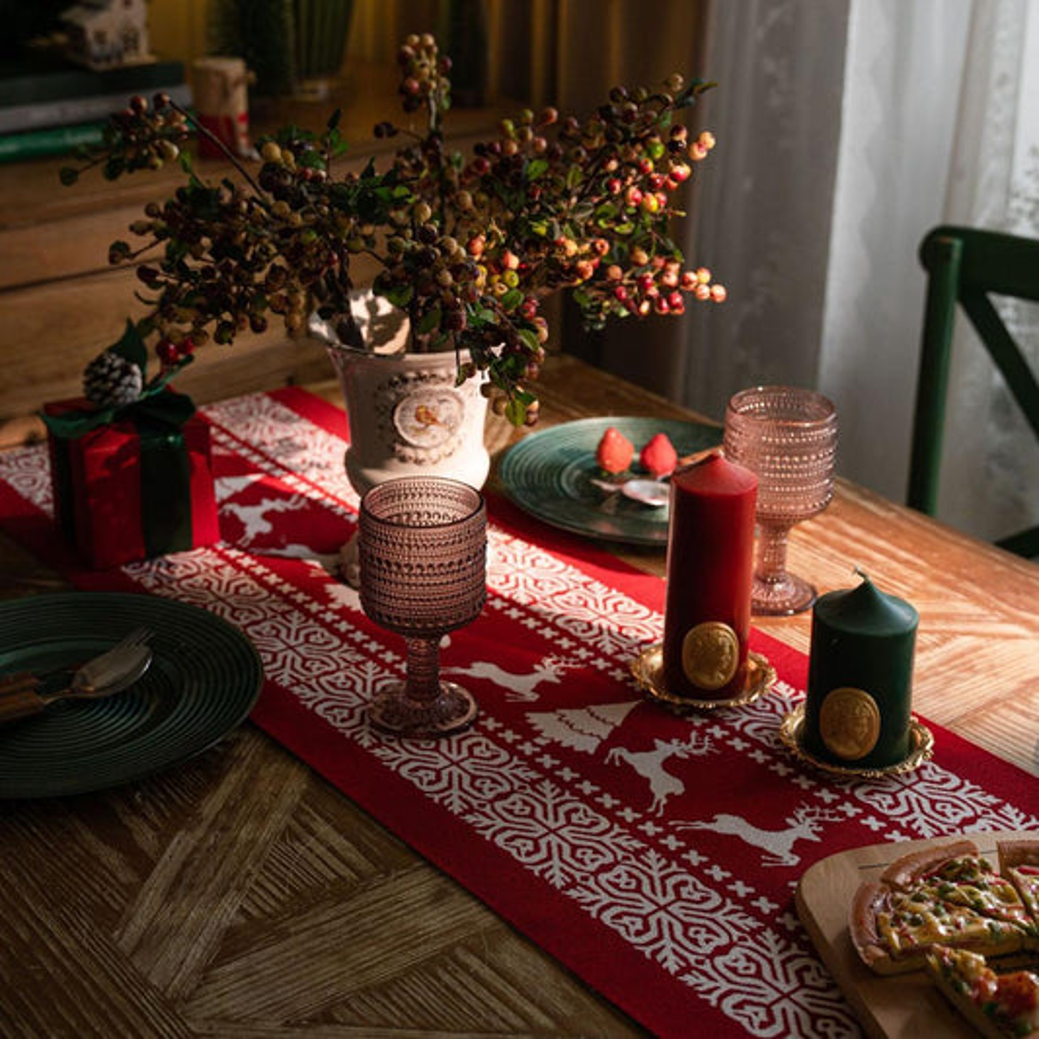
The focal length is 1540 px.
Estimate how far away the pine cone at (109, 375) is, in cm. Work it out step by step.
Edges: (82, 380), (144, 380)
True size ~ 5.7 cm
Size in pixels = 144 - 82 = 62 px
Distance = focal length * true size / size in pixels = 1540 * 5.7 / 62 = 141.6 cm
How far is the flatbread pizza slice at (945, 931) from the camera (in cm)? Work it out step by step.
Edges: (854, 897), (1038, 949)
True size ~ 11.4 cm
Size in pixels = sqrt((1038 - 854)**2 + (949 - 897)**2) = 191 px
Distance = focal length * true size / size in pixels = 1540 * 11.4 / 191 = 91.9 cm
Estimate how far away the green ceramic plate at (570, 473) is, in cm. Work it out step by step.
Edges: (498, 484), (721, 431)
True size ~ 24.1 cm
Size in pixels = sqrt((721 - 498)**2 + (484 - 431)**2) = 229 px
Distance = focal length * true size / size in pixels = 1540 * 24.1 / 229 = 162.1 cm
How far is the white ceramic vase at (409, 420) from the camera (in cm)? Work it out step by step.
Edges: (345, 409), (487, 409)
True size ~ 12.7 cm
Size in pixels = 487 - 345 = 142 px
Distance = focal length * true size / size in pixels = 1540 * 12.7 / 142 = 137.7 cm
